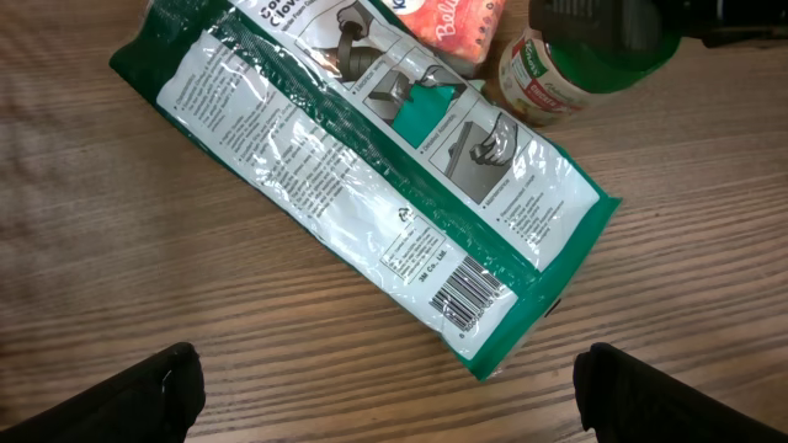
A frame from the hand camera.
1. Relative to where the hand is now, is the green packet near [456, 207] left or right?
right
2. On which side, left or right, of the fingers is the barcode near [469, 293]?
right
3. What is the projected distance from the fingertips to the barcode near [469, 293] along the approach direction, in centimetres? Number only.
11.9
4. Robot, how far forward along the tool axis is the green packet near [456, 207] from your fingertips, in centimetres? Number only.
13.4
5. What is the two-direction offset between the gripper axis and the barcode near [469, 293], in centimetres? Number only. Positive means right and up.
(4.4, -6.6)
